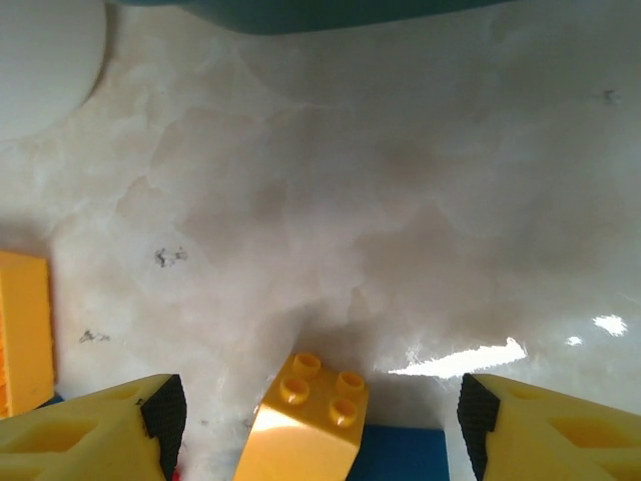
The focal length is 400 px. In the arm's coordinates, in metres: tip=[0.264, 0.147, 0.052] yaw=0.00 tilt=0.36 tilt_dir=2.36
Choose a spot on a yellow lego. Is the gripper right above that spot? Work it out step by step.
Yellow lego: pixel (305, 433)
Spot straight below the gripper: (356, 320)
Offset right in the picture ≈ -0.009 m
Offset up in the picture ≈ -0.022 m
Picture right, in the arm's axes = (cos(yaw), sin(yaw)) = (cos(0.00), sin(0.00)) = (1.000, 0.000)
Picture up, in the arm's axes = (-sin(yaw), cos(yaw)) = (0.000, 1.000)
Move = offset right × picture right + offset up × picture up = -0.009 × (1.000, 0.000) + (-0.022) × (0.000, 1.000) = (-0.009, -0.022) m
Goal = tip + move = (0.264, 0.147) + (-0.009, -0.022) = (0.255, 0.125) m
Distance to move = √((-0.009)² + (-0.022)²) = 0.024 m
Lined up (within 0.02 m)? 0.024 ≥ 0.02, so no
